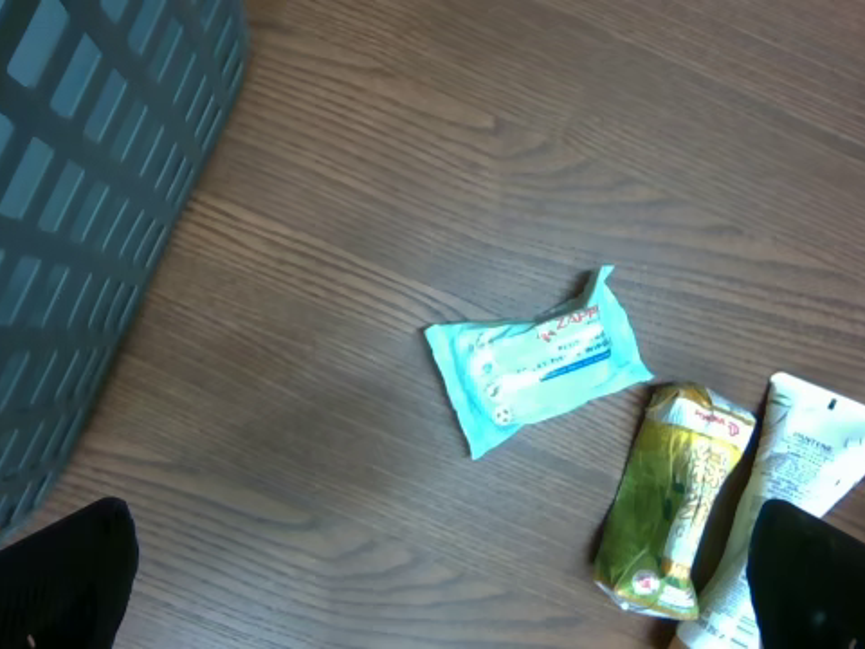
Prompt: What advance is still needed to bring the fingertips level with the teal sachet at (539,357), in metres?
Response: 0.234m

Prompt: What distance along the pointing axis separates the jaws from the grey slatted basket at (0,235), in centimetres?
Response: 10.6cm

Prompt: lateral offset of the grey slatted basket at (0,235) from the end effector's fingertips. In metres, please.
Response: left 0.137m

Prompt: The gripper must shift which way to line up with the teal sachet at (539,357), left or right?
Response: right

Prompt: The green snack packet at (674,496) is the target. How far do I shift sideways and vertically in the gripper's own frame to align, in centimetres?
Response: right 14.2cm, then down 16.8cm

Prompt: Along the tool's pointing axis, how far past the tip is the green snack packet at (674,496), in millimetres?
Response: 193mm

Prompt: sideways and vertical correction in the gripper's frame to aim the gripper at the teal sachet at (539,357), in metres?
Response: right 0.063m, then down 0.098m

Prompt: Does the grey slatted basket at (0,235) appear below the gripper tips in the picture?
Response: no

